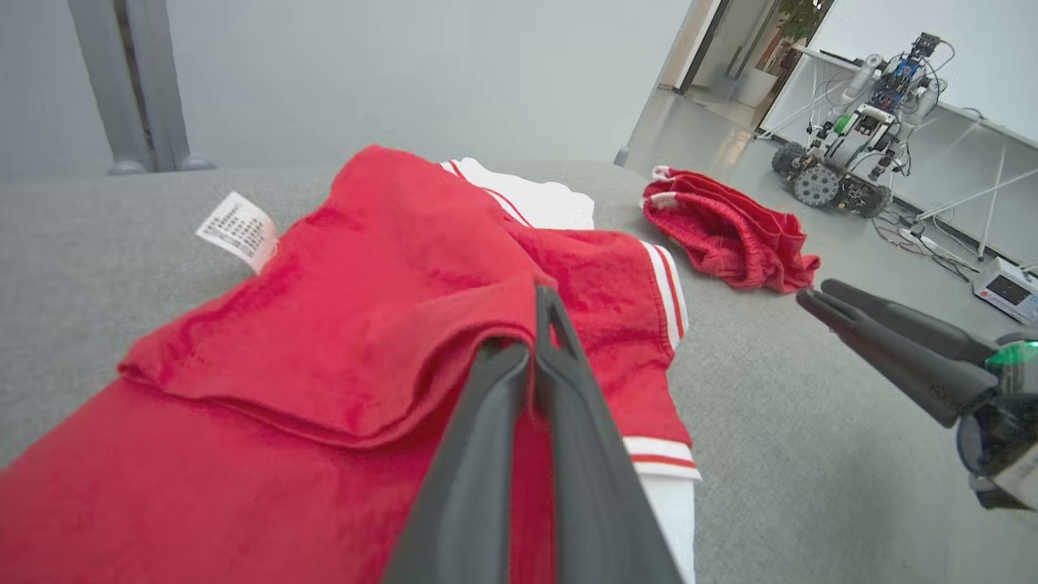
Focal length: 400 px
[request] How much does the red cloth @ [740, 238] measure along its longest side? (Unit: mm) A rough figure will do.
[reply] about 168 millimetres
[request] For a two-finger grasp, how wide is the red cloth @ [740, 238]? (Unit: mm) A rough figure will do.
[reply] about 79 millimetres
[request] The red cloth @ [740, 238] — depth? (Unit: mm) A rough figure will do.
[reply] about 344 millimetres
